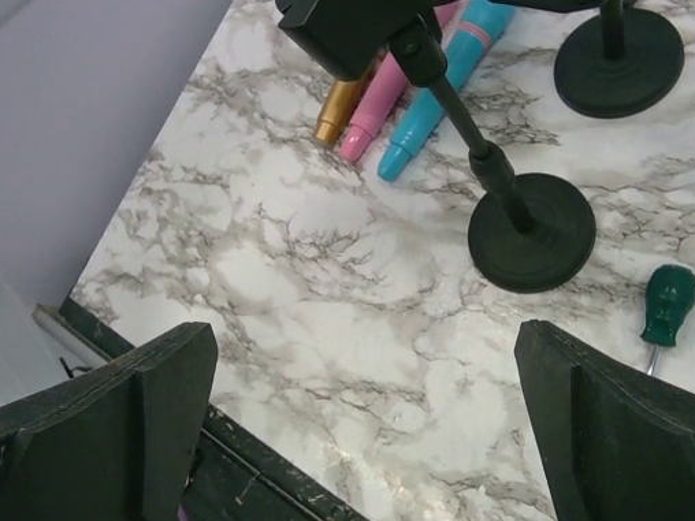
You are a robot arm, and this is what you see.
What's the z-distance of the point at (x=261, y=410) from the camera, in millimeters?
548 millimeters or so.
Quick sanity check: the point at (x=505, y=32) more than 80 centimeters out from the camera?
no
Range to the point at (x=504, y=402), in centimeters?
Looks like 43.2 centimeters.
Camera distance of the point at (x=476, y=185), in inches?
That's 20.0 inches.
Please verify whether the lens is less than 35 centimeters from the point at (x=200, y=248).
no
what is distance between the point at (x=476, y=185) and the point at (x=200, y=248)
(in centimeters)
Around 34.6 centimeters.
